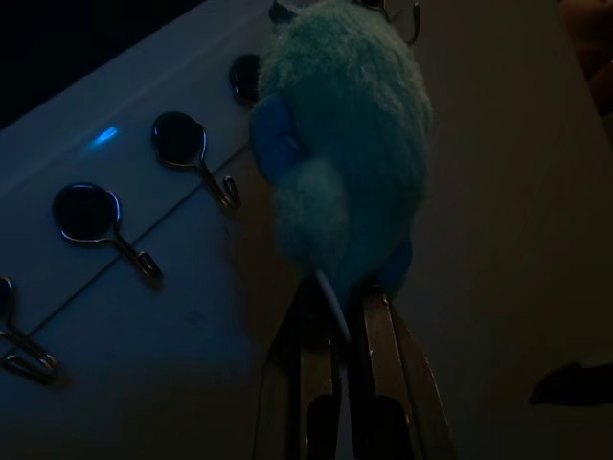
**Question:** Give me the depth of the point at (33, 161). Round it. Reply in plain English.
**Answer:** The camera sees the point at (33, 161) at a depth of 15 centimeters.

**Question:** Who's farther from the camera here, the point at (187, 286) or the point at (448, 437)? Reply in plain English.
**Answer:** Between the point at (187, 286) and the point at (448, 437), the more distant from the lens is the point at (187, 286).

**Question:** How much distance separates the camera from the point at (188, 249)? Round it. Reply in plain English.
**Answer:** The distance between the camera and the point at (188, 249) comes out to 17 centimeters.

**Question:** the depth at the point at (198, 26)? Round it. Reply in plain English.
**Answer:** The depth at the point at (198, 26) is 18 centimeters.

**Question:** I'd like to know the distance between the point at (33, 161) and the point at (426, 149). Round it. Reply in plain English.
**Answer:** The estimated distance from the point at (426, 149) to the point at (33, 161) is 14 centimeters.

